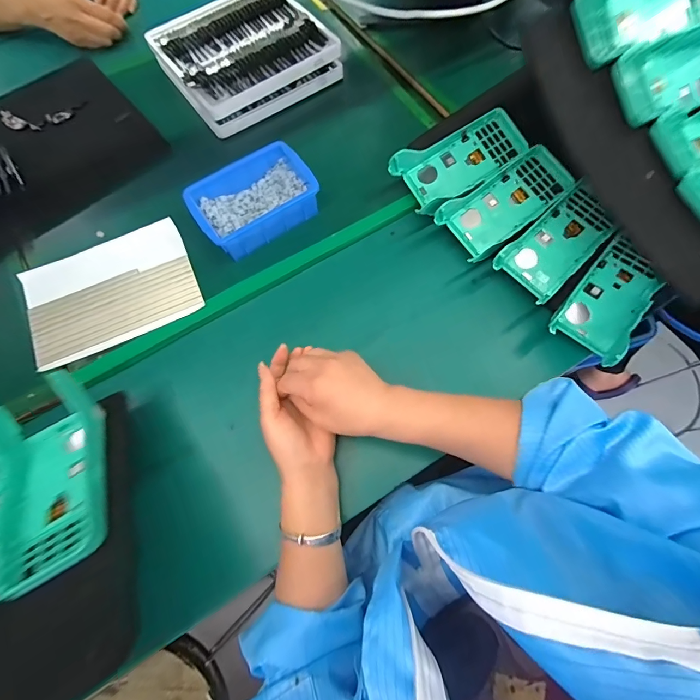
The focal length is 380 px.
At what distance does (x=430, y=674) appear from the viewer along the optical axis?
0.203 meters

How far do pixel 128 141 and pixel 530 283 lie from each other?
1.992ft

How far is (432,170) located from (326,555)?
1.561 feet

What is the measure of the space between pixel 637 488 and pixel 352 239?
41.6 centimetres

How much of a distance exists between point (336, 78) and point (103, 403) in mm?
555

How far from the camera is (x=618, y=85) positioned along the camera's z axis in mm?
376

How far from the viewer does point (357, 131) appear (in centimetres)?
64.1

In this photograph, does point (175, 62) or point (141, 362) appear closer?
point (141, 362)

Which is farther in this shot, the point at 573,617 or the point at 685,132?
the point at 685,132

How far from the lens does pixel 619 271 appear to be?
434 mm

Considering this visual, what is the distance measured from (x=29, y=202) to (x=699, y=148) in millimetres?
820

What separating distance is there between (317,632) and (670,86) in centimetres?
66.6

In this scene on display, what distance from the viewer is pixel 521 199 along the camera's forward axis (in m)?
0.469

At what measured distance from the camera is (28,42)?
0.713 metres

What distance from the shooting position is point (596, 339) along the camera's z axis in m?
0.432

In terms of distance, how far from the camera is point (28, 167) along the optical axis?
53.7 cm

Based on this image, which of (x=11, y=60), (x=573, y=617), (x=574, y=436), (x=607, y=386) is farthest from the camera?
(x=607, y=386)

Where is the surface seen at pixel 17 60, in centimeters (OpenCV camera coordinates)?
(-63.3, -55.7, 73.8)

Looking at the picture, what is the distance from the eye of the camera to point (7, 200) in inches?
20.51

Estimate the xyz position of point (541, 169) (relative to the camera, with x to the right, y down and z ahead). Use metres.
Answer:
(0.249, -0.235, 0.467)

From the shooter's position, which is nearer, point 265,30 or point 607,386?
point 265,30

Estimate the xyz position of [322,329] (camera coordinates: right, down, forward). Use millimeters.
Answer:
(-37, -30, 528)

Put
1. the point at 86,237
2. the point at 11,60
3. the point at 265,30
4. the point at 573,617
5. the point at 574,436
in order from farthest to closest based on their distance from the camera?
the point at 11,60
the point at 265,30
the point at 86,237
the point at 574,436
the point at 573,617
